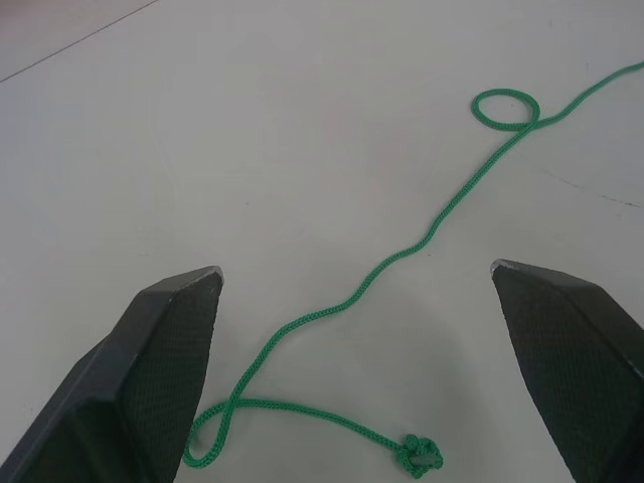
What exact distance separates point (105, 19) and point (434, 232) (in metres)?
0.263

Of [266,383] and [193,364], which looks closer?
[193,364]

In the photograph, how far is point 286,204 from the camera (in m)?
0.164

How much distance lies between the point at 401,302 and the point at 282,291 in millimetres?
43

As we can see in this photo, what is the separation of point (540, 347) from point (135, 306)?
0.256ft

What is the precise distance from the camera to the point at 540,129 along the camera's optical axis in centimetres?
17.4

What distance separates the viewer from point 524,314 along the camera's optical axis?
0.084 meters

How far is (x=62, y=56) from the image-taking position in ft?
0.813

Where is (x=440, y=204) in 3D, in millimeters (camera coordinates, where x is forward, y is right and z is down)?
(159, 48, -14)

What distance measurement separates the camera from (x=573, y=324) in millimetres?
69

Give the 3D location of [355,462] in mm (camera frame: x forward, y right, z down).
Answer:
(115, 10, 65)

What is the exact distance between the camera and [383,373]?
126 mm

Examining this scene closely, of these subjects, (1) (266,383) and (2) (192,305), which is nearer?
(2) (192,305)

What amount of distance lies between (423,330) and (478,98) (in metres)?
0.119

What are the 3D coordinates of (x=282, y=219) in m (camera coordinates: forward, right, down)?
(0.161, -0.016, -0.009)

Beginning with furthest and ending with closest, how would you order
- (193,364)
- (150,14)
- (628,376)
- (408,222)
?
(150,14)
(408,222)
(193,364)
(628,376)

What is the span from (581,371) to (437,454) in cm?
5.9

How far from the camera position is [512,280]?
0.089 m

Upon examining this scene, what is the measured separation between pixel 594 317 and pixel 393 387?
0.070 meters

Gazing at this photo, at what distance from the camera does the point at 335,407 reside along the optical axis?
4.85 inches

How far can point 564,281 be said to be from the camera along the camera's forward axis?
7.8 centimetres

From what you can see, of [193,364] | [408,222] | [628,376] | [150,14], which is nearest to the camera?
[628,376]
